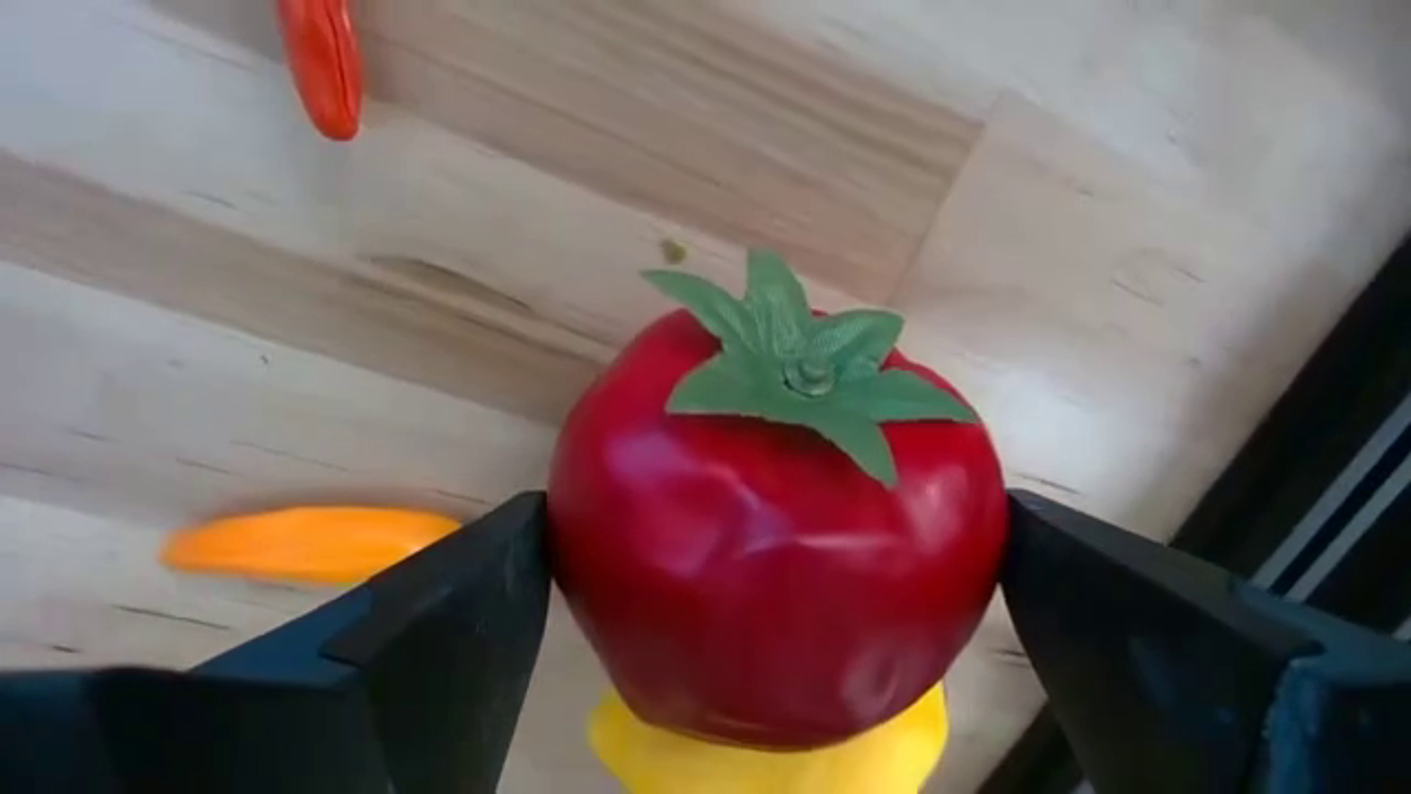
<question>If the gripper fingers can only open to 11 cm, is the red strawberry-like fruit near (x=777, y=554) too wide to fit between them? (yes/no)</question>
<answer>no</answer>
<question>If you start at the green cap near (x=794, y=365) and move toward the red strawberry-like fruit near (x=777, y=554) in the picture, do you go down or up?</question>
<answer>down</answer>
